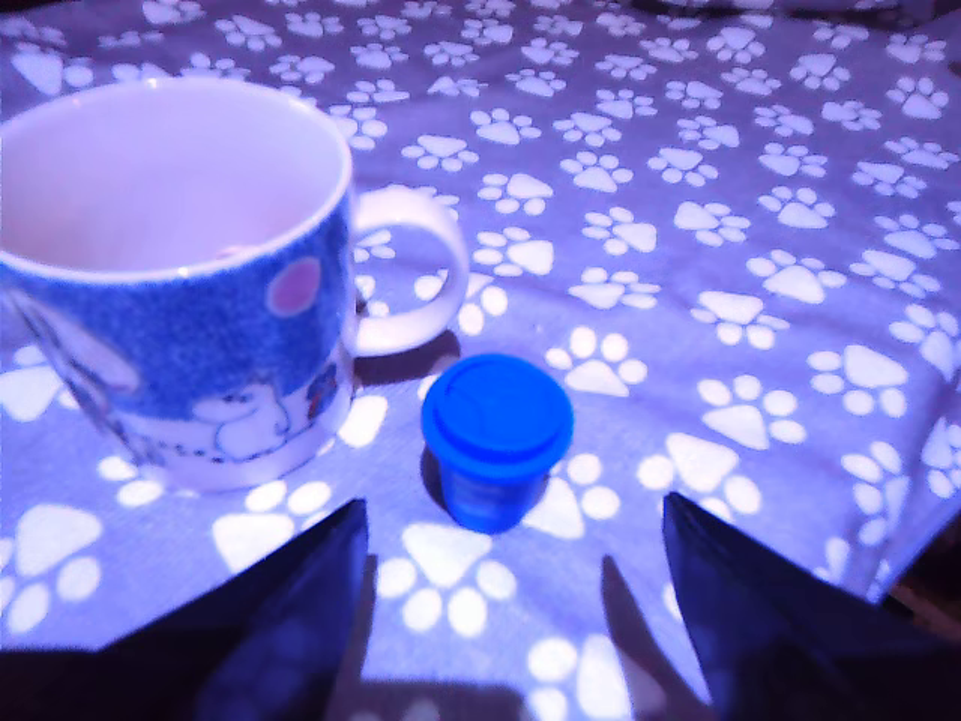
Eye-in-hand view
Is the blue coffee capsule less than 2.3 cm in width?
Options: Yes | No
No
Direction check: does moving the mug to the blue coffee capsule mean going left or right in the image?
Options: left | right
right
which way does the blue coffee capsule move in the image to get to the mug, up or down?
Options: down | up
up
